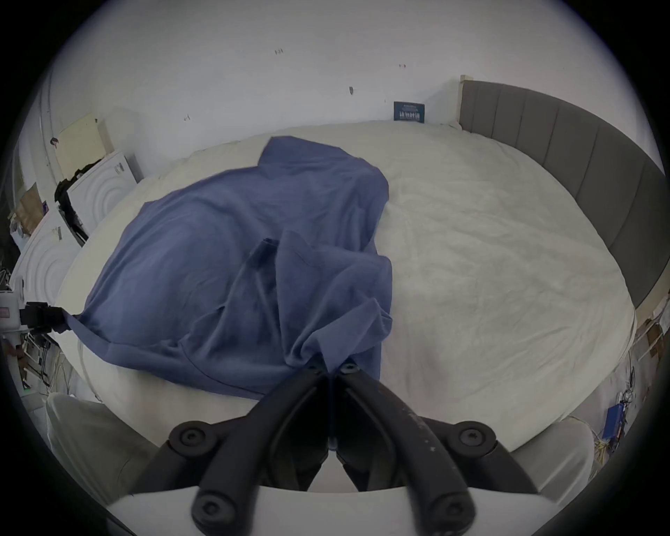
Comparing how far pixel (238,153) and pixel (466,150) are from the camera, the nearer is pixel (466,150).
Comparing how far pixel (393,432) and pixel (448,313) are from the camera, the nearer is pixel (393,432).
Comparing how far pixel (194,127) and pixel (439,150) are from the camera, the nearer is pixel (439,150).
Relative to the camera, pixel (447,155) sits at a depth of 393 mm.
Pixel (238,153) lies at a distance from pixel (439,150) of about 647 mm.
The 3D distance between pixel (194,127) and pixel (448,313) comes to 1462 mm.
